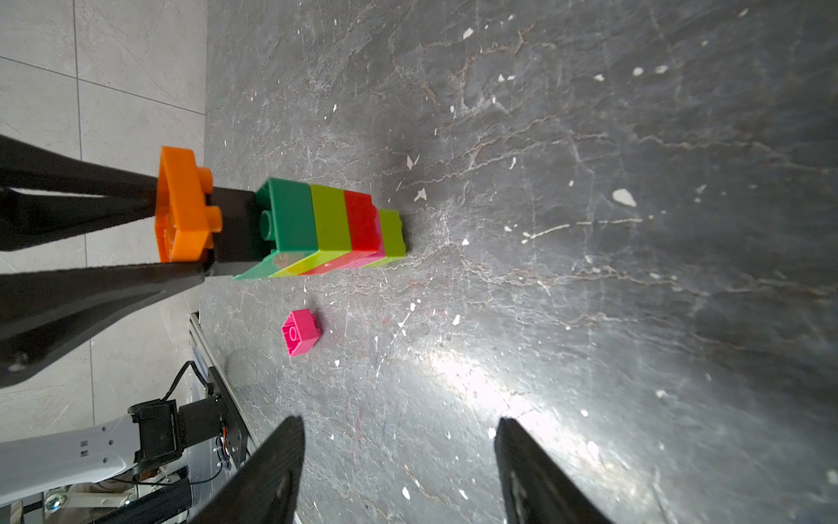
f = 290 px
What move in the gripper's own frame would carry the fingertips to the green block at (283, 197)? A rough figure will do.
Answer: The gripper-frame move from the fingertips to the green block at (283, 197) is 55 mm left, 54 mm up and 66 mm forward.
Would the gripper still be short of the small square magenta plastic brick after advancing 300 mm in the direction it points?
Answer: nope
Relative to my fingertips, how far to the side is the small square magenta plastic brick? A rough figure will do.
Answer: To be in line with the small square magenta plastic brick, the fingertips should slide 100 mm left.
